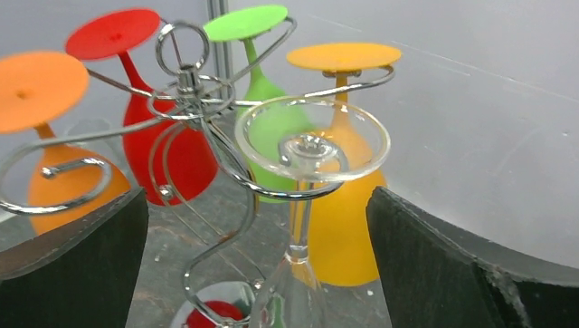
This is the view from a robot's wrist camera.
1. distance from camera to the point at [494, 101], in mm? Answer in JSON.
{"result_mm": 479}
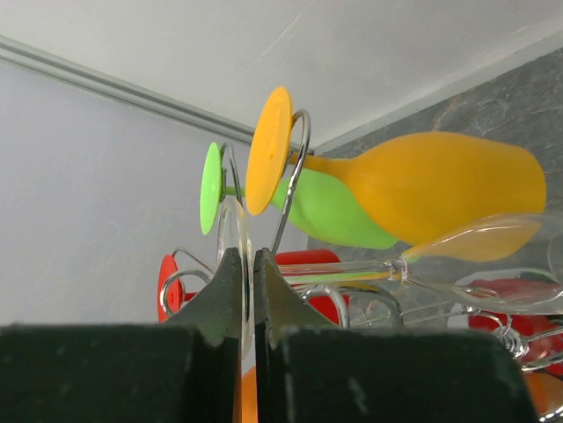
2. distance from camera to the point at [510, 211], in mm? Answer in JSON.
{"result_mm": 232}
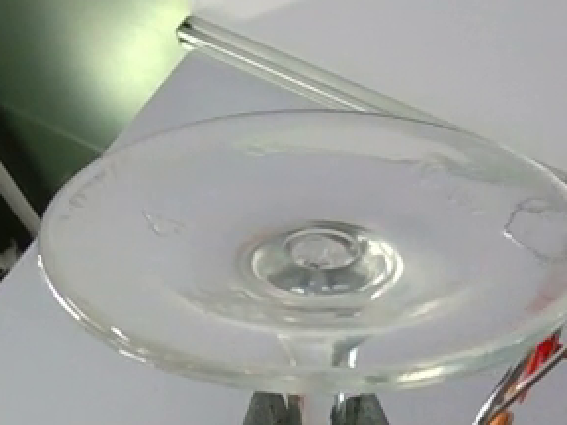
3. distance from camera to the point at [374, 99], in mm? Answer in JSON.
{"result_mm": 1046}
